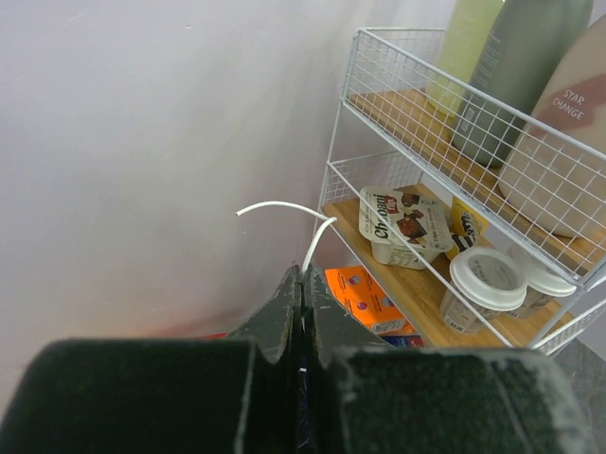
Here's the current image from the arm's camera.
what depth is the surface at (414, 53) at 482 millimetres from the camera.
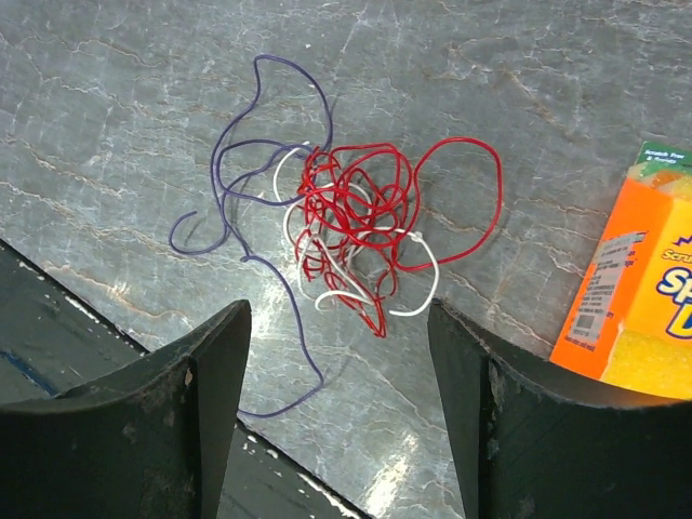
what depth is the surface at (409, 235) at 240 millimetres from the camera.
